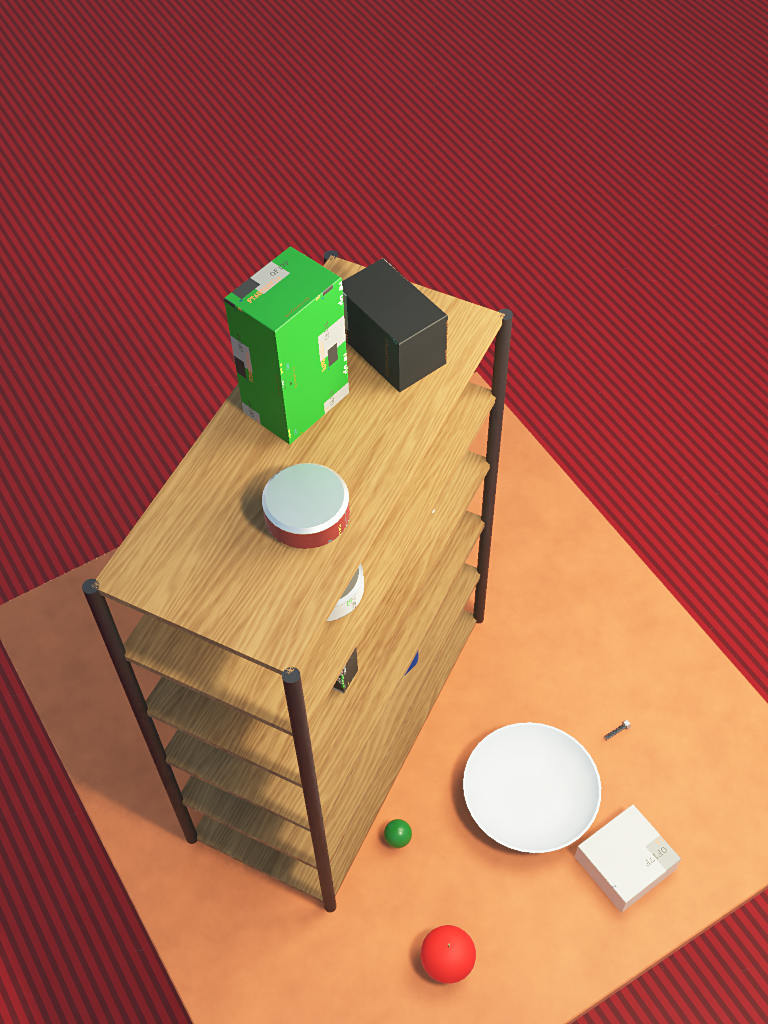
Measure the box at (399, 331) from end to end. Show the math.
Real size ~ 13.7 cm
Edge pixels: (345, 279), (438, 368)
Size in pixels = sqrt((438 - 345)**2 + (368 - 279)**2) = 129 px
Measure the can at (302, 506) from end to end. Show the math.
Real size ~ 8.4 cm
Edge pixels: (262, 506), (349, 506)
Size in pixels = 349 - 262 = 87 px
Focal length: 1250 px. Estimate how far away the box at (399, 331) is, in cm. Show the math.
Depth = focal length * real size / size in pixels = 1250 * 13.7 / 129 = 132.8 cm
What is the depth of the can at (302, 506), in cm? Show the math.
Depth = focal length * real size / size in pixels = 1250 * 8.4 / 87 = 120.7 cm
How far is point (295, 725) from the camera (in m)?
1.220
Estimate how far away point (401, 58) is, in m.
3.820
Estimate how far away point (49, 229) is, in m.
3.417
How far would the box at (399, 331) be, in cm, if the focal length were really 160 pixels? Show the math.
Depth = focal length * real size / size in pixels = 160 * 13.7 / 129 = 17.0 cm
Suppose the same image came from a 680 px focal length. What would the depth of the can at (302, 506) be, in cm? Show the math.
Depth = focal length * real size / size in pixels = 680 * 8.4 / 87 = 65.7 cm
